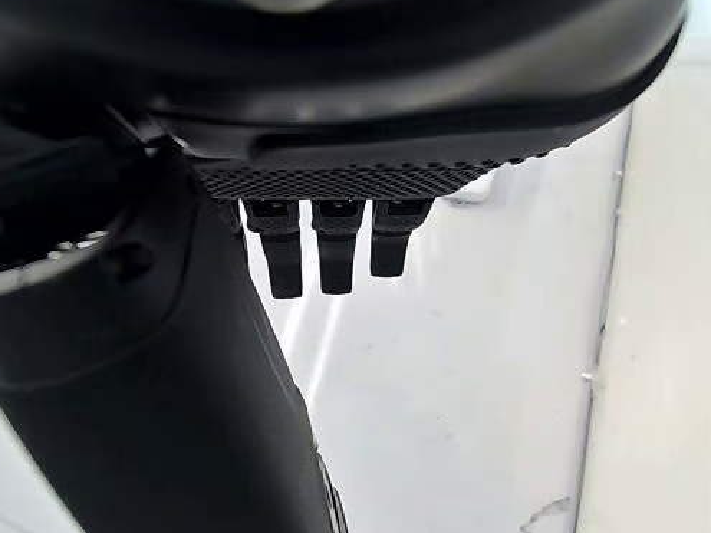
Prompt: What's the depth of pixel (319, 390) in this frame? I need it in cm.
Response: 54.3 cm

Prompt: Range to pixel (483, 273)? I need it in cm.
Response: 55.5 cm

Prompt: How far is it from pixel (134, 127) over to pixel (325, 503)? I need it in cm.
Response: 7.8 cm

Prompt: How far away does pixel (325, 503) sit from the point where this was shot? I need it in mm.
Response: 89 mm

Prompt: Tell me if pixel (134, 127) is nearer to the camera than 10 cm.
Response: yes

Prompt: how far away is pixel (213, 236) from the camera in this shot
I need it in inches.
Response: 2.6 in

